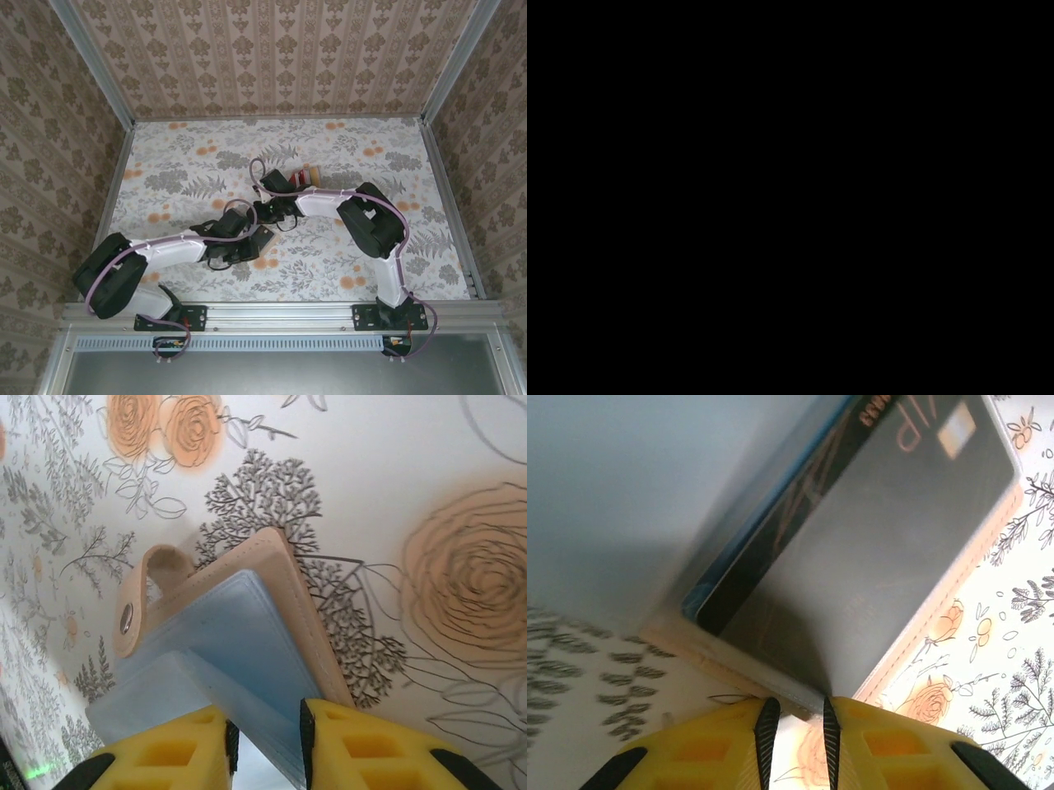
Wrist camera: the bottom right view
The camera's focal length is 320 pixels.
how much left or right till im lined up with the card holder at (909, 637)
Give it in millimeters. 39 mm to the right
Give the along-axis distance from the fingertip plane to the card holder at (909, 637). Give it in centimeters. 2.5 cm
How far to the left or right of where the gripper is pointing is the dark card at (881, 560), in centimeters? 2.4 cm to the right
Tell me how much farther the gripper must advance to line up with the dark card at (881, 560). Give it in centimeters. 2.1 cm
